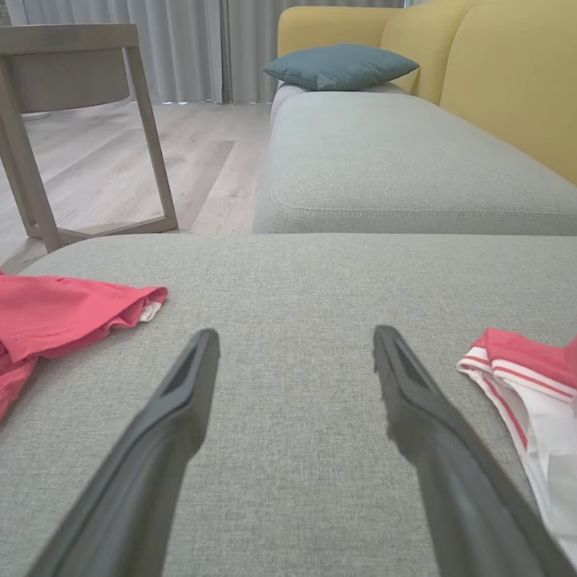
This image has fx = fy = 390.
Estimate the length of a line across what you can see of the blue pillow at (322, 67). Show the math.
Real size ≈ 66.2 cm
Opposite edges: (264, 67), (418, 67)
Apparent size = 418 - 264 = 154 px
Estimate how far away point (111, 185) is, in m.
1.66
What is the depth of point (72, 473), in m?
0.20
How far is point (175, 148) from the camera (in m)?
2.16
